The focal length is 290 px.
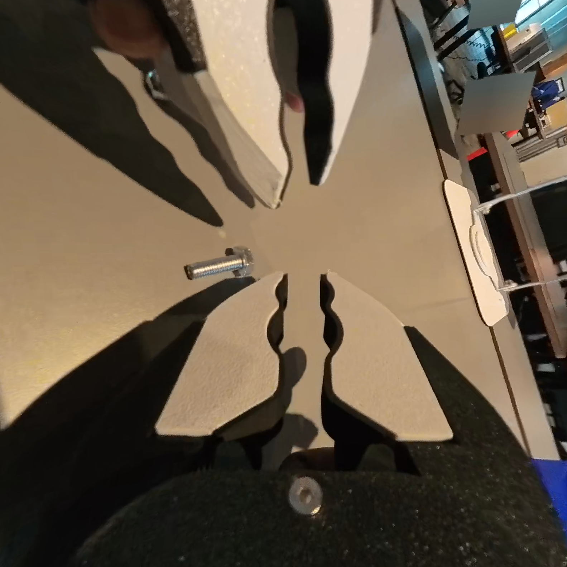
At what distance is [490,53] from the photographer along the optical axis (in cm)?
419.7

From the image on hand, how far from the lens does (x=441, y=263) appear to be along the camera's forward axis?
0.342 meters

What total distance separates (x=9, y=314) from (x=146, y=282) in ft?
0.139

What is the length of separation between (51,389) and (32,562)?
0.067 meters

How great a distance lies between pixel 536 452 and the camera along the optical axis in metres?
0.396

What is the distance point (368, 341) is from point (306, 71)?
0.102m

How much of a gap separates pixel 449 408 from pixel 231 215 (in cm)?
13.8

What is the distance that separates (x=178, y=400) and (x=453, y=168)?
562 mm

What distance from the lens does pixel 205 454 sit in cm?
6.2

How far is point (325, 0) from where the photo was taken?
93mm

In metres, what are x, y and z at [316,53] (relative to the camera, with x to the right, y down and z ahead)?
(0.013, -0.082, 0.106)

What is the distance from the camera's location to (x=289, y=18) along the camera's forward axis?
0.118m

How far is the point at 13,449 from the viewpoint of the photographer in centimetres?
9.2

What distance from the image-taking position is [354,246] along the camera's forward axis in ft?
0.763

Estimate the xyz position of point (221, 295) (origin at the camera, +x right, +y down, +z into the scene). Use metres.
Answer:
(-0.030, 0.007, 0.148)

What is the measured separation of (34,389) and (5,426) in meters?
0.011

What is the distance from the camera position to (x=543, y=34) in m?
2.789

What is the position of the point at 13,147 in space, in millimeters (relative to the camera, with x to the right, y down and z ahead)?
(-95, -48, 113)
